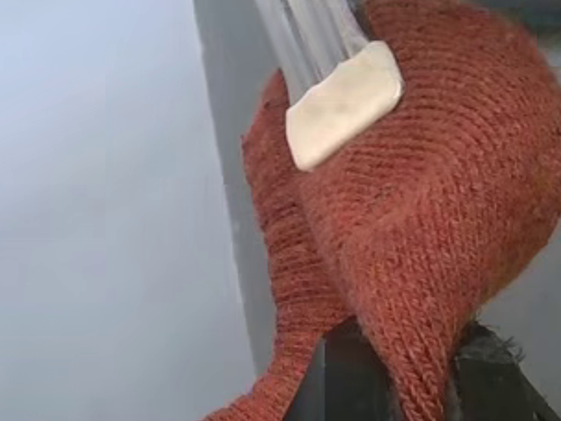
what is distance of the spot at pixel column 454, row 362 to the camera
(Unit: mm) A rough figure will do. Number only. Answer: 74
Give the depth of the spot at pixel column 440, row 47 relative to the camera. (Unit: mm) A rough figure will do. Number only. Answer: 99
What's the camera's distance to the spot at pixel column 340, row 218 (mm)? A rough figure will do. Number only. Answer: 92
